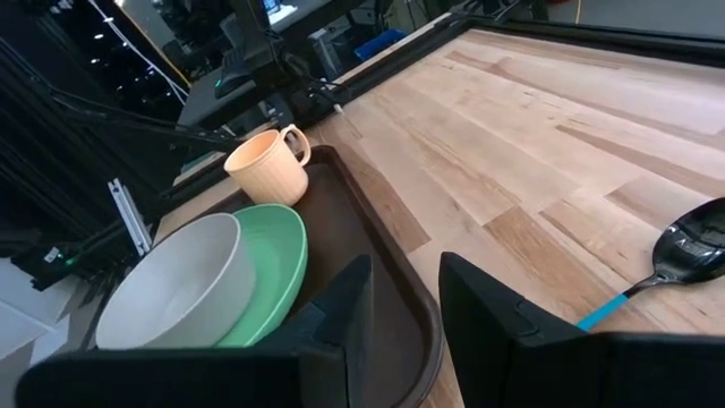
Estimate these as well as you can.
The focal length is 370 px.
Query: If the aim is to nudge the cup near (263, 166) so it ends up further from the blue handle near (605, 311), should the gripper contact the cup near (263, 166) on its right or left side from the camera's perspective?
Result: right
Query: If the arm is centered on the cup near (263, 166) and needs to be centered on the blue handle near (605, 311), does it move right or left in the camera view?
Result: right
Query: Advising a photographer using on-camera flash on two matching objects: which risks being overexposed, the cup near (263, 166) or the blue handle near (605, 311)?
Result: the blue handle
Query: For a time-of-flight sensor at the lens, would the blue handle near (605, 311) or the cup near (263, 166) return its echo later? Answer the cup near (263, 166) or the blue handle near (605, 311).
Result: the cup
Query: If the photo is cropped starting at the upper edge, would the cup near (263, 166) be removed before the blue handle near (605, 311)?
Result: yes
